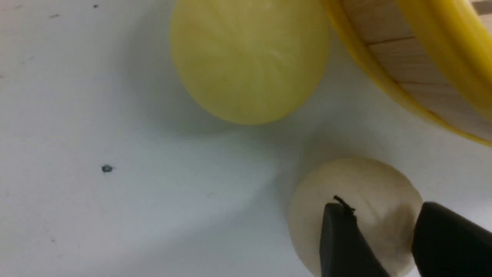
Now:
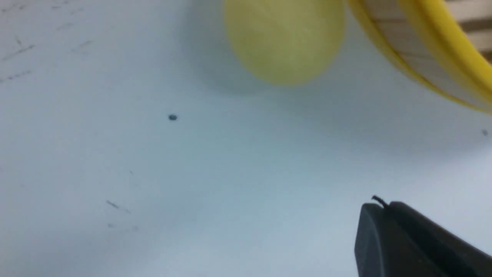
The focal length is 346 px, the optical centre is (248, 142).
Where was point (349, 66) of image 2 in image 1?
[338, 100]
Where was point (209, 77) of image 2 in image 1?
[155, 115]
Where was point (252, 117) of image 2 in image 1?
[214, 167]
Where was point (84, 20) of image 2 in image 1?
out of view
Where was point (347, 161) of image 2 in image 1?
hidden
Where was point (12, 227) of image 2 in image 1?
out of view
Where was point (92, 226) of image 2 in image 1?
out of view
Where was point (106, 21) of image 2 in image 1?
[17, 44]
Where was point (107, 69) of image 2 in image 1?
[18, 106]
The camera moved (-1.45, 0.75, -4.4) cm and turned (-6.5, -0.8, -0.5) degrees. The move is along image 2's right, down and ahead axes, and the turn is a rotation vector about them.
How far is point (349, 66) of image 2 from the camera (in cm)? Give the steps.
Match in image 1: (338, 100)
Lens distortion: small
Corrected for the turn = (338, 100) rotated by (6.5, 0.8, 0.5) degrees = (346, 60)
Shift in y = 60 - 66 = -6 px, too small to triangulate
Estimated depth ≈ 18.3 cm
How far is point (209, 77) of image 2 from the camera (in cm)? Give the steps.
Match in image 1: (155, 115)
Lens distortion: small
Corrected for the turn = (155, 115) rotated by (6.5, 0.8, 0.5) degrees = (159, 74)
Shift in x = 159 - 209 = -50 px
Pixels from centre = 159 - 248 = -89 px
Depth = (focal length · move right - pixels from centre · move ahead) / shift = (346 · (-1.45) - (-89) · (-4.4)) / (-50) = (-501.7 - 391.6) / (-50) = -893.3 / (-50) = 17.9 cm
